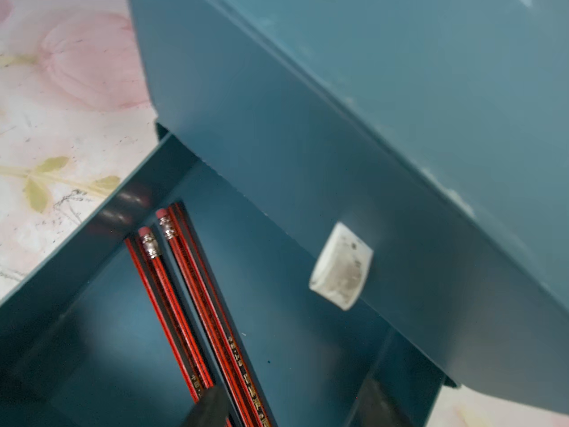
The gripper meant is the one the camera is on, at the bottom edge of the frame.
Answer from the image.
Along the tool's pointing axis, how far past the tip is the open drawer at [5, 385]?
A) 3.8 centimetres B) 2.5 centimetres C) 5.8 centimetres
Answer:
A)
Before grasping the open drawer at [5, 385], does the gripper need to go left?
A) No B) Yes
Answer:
B)
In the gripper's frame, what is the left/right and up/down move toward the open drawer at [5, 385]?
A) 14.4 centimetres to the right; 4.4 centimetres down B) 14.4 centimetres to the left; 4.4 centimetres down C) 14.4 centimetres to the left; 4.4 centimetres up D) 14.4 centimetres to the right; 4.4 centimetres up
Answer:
B)
